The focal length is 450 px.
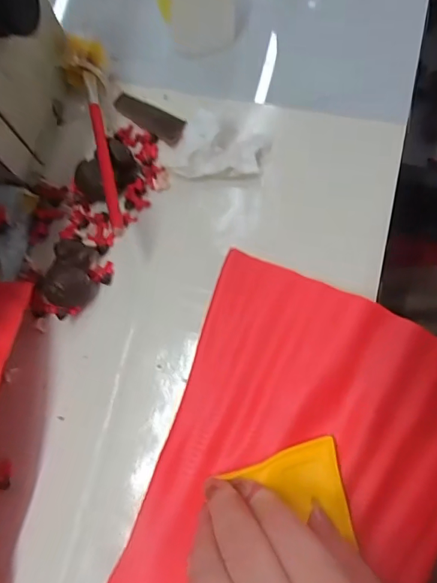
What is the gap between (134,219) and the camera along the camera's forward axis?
28.5cm

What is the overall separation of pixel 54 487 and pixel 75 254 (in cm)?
13.0

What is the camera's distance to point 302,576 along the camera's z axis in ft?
0.508

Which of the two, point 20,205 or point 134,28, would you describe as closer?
point 20,205

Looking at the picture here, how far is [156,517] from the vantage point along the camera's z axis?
221 millimetres

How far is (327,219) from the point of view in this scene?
281 millimetres

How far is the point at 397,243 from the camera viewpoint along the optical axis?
2.127 ft

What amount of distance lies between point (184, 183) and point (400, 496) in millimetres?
217

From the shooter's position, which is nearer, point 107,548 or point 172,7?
point 107,548

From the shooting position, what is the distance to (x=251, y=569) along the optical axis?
16.3 cm

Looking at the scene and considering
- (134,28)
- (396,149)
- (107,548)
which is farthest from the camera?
(134,28)

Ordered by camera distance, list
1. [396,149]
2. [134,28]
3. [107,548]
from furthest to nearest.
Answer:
[134,28], [396,149], [107,548]

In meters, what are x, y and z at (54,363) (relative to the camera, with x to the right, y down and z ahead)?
(-0.094, 0.043, 0.262)

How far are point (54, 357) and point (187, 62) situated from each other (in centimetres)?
21.5

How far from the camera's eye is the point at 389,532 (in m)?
0.210

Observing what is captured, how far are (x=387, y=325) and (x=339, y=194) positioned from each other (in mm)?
92

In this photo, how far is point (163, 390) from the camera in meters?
0.250

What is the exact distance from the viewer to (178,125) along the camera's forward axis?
0.297 meters

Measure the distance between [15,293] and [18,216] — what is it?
0.051 metres

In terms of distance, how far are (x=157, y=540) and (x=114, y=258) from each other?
161 mm

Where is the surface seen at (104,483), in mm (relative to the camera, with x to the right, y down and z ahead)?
(-62, 106, 238)

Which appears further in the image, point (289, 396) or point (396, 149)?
point (396, 149)

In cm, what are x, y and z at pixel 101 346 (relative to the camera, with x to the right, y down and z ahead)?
(-6.8, 3.4, 26.3)
